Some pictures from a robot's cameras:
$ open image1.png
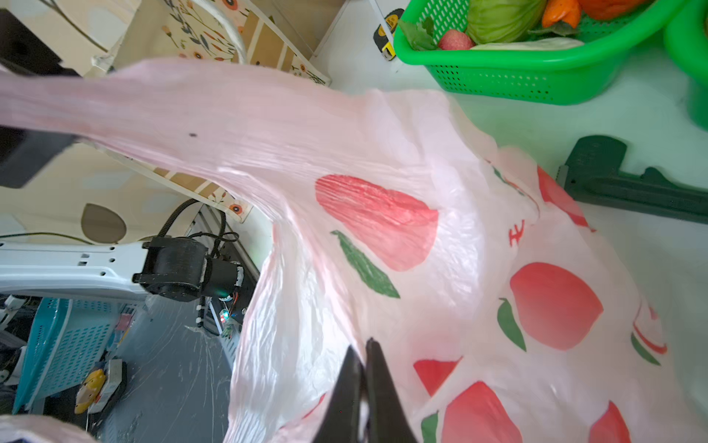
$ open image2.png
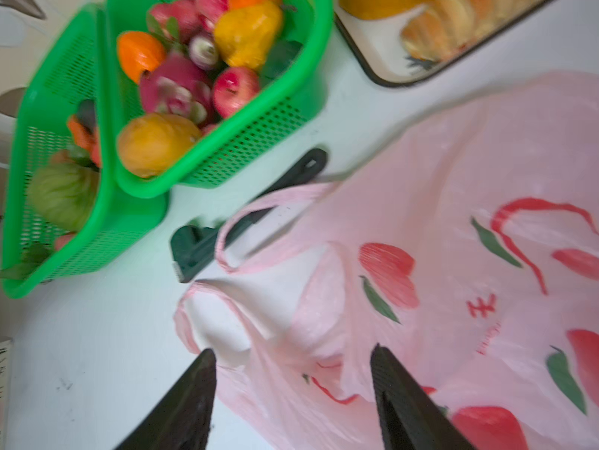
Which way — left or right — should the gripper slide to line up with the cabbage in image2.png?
Left
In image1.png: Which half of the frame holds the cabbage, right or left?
Right
